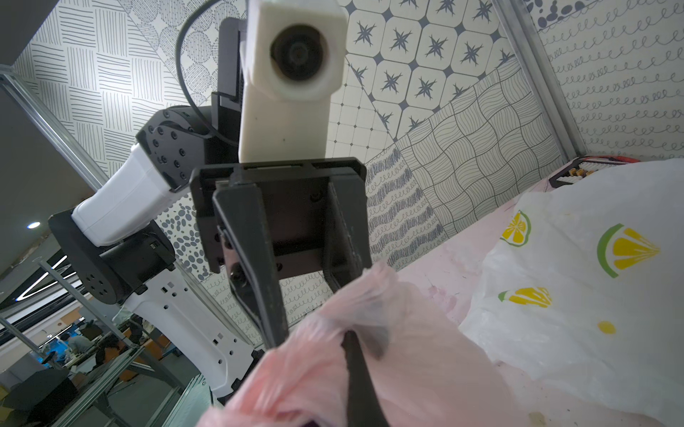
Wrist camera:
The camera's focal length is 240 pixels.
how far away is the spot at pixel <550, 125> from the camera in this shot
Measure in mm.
about 562 mm
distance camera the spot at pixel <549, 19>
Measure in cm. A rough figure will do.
about 46 cm
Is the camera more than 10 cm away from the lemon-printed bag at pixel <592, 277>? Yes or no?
yes
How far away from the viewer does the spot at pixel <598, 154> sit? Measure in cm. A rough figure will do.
about 52 cm
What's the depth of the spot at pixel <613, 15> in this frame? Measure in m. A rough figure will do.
about 0.37 m
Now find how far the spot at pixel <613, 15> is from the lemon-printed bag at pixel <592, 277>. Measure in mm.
about 377 mm
